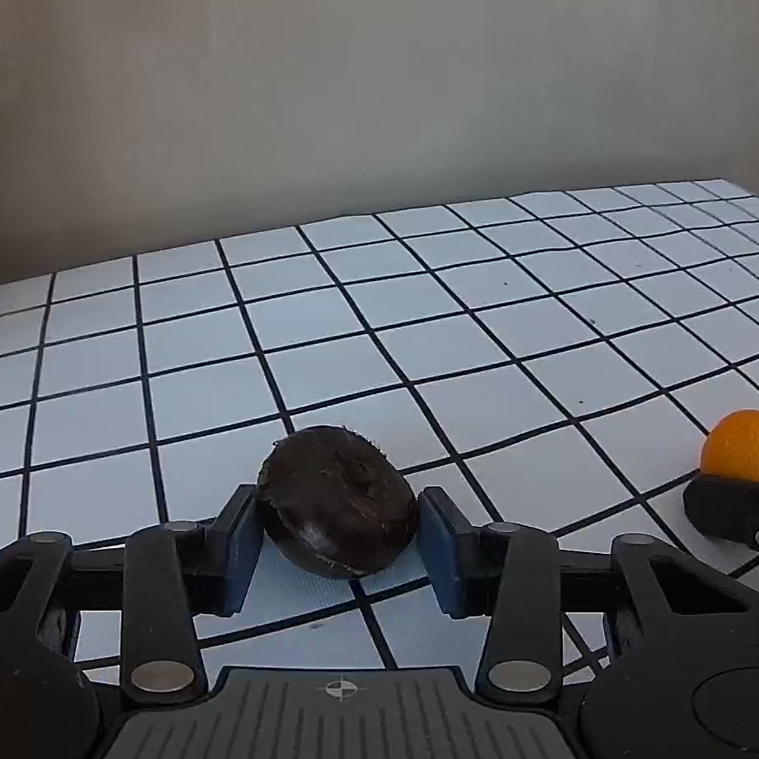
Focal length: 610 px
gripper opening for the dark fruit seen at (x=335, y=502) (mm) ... 40
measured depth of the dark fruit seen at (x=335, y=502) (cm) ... 13.5
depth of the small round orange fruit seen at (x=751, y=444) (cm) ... 14.9
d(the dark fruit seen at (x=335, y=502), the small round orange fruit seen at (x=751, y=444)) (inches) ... 4.8
